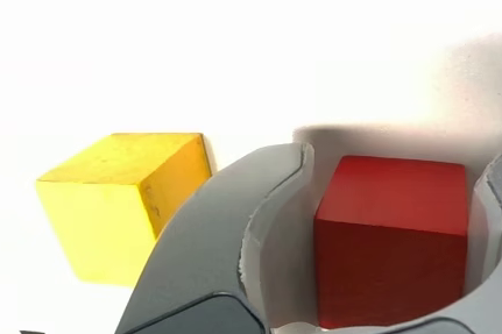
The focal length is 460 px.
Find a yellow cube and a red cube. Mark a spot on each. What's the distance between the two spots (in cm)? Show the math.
Yellow cube: pixel (124, 204), depth ≈ 13.5 cm
Red cube: pixel (391, 239), depth ≈ 11.3 cm
Offset in the image plane ≈ 7.6 cm
Depth offset = 13.5 − 11.3 = 2.2 cm
Total distance = √(offset in the image plane² + depth offset²) = √(7.6² + 2.2²) = 7.9 cm
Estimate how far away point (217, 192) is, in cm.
9.7
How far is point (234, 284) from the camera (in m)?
0.075
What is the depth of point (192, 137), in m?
0.160
